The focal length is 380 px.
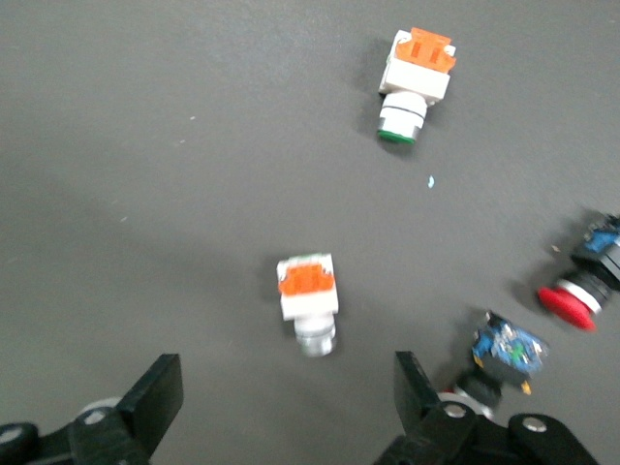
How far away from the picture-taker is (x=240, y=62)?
9.75 inches

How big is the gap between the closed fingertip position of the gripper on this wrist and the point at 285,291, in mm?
81

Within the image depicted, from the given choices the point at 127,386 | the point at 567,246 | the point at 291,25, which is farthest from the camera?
the point at 127,386

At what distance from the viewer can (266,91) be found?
25.1cm

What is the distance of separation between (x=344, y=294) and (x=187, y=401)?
14.8 cm

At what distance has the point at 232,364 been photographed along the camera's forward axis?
0.928ft

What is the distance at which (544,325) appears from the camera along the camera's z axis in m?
0.275

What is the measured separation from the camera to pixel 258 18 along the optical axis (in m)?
0.243

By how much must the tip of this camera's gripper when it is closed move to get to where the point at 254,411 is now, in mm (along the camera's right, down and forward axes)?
(-35, 73, 125)

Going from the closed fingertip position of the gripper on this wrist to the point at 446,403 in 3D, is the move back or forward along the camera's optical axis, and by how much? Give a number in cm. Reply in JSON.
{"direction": "back", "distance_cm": 5.3}

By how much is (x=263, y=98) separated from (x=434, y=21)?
12.3cm

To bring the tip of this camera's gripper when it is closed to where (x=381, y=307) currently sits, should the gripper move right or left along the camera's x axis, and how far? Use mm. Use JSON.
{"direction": "right", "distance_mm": 60}

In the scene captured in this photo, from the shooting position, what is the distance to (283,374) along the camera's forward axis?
0.932ft

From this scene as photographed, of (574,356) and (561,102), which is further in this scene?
(574,356)

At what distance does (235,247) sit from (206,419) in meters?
0.140

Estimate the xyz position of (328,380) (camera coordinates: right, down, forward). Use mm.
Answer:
(12, 109, 284)

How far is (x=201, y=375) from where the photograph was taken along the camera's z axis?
28.4 cm

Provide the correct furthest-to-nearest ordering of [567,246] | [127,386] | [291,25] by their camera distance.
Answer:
[127,386]
[567,246]
[291,25]

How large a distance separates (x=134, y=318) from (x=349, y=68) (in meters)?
0.235

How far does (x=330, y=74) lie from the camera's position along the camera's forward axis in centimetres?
24.9

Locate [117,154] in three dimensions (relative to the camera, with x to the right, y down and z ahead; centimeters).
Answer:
(-13.5, -5.7, 25.8)

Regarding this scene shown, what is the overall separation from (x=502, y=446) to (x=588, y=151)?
23.7 centimetres

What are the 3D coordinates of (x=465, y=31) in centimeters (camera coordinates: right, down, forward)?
(10.0, -13.4, 24.4)

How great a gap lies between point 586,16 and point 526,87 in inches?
2.15

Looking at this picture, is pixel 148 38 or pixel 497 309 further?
pixel 497 309

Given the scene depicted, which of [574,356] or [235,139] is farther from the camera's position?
[574,356]

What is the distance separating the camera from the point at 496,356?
24.8 centimetres
